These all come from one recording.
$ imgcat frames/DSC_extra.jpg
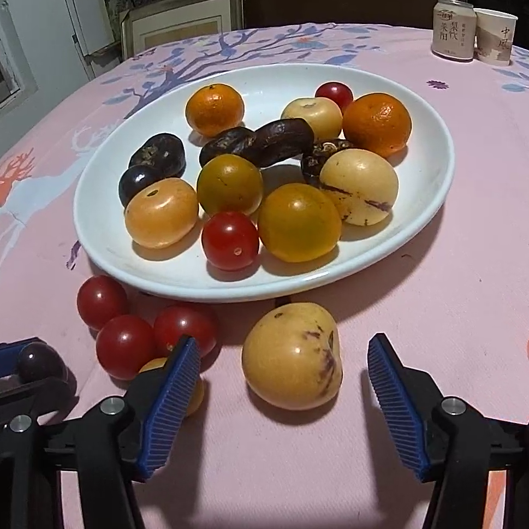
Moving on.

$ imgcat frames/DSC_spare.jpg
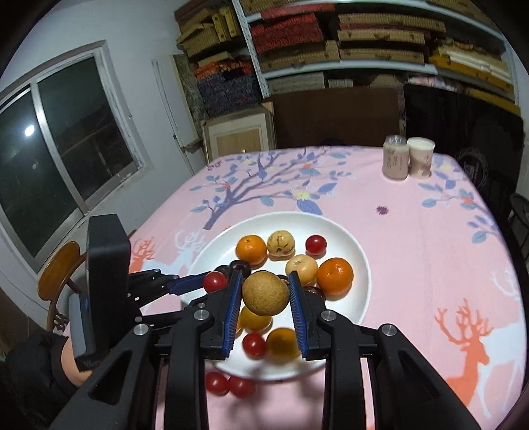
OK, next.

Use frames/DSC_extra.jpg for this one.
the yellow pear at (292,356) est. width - 36 millimeters
